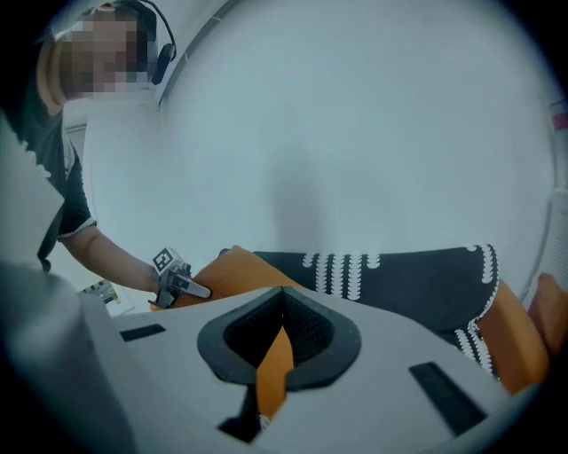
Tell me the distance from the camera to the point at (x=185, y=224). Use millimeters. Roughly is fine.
1169mm
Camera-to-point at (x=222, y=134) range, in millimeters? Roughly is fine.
630mm
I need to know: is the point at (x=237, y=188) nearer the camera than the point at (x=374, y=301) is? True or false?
false
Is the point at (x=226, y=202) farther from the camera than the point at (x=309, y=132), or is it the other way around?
the point at (x=226, y=202)
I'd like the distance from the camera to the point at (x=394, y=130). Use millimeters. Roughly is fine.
294mm
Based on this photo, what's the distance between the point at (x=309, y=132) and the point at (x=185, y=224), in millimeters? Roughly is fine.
1356mm
